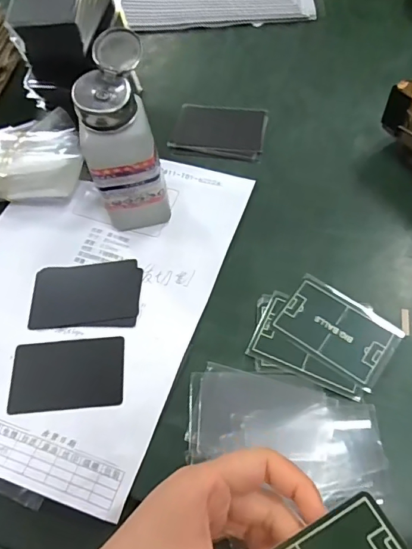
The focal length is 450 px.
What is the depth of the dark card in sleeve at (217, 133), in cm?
46.1
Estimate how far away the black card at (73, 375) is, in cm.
34.4
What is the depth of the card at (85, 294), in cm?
37.8
